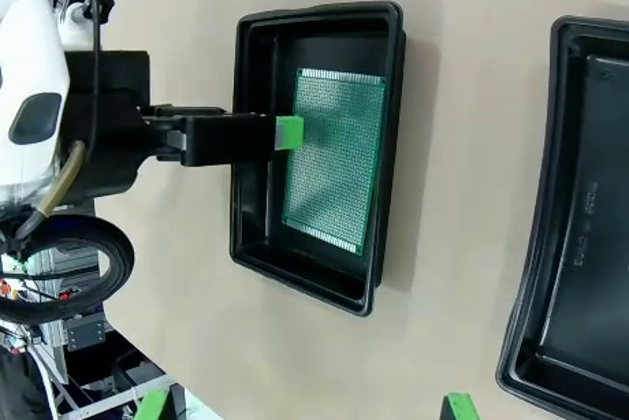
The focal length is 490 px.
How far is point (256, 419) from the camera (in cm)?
47.0
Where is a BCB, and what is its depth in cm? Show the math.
Location: (335, 159)
Edge pixels: (323, 239), (343, 72)
Size in the image = √((343 - 323)² + (239 - 72)²) = 168 px
True size ≈ 12.0 cm
Distance = focal length · true size / size in the image = 490 · 12.0 / 168 = 35.0 cm
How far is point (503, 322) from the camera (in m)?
0.269
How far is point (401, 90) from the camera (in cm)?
26.9
